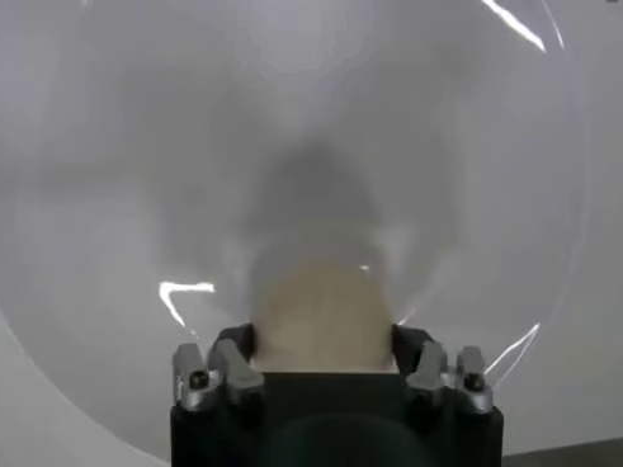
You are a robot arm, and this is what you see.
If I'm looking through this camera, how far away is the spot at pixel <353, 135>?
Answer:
around 23.1 centimetres
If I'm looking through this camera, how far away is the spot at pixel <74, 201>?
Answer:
around 21.3 centimetres
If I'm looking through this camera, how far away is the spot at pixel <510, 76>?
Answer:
around 23.1 centimetres
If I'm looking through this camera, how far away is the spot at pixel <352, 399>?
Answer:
around 14.8 centimetres
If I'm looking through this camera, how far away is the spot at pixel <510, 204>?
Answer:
around 24.4 centimetres
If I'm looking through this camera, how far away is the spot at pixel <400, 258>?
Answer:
around 24.1 centimetres
